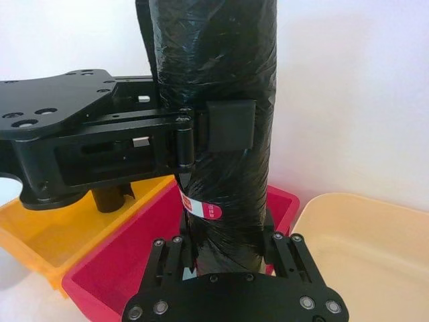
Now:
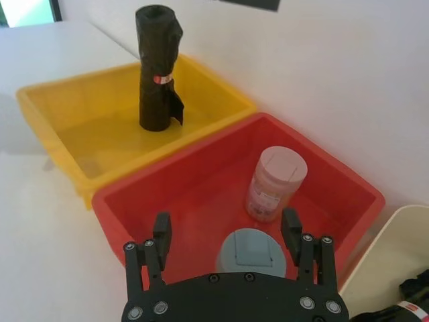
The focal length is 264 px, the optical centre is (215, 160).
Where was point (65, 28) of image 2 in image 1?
hidden
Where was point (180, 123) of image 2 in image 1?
[132, 196]
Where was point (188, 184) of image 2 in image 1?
[148, 244]
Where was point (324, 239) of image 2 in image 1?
on the gripper
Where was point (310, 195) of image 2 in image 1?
hidden
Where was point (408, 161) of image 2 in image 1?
[304, 165]
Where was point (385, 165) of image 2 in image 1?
[292, 173]
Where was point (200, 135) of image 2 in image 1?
[143, 202]
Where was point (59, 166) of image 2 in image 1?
[30, 266]
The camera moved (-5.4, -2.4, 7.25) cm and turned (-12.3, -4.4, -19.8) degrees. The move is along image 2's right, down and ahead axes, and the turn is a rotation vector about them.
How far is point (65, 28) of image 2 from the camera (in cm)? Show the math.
Match in image 1: hidden, so can't triangulate
Estimated depth ≈ 54.8 cm
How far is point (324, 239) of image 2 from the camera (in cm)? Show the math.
Match in image 1: it moves with the camera, so can't triangulate
Estimated depth ≈ 15.1 cm
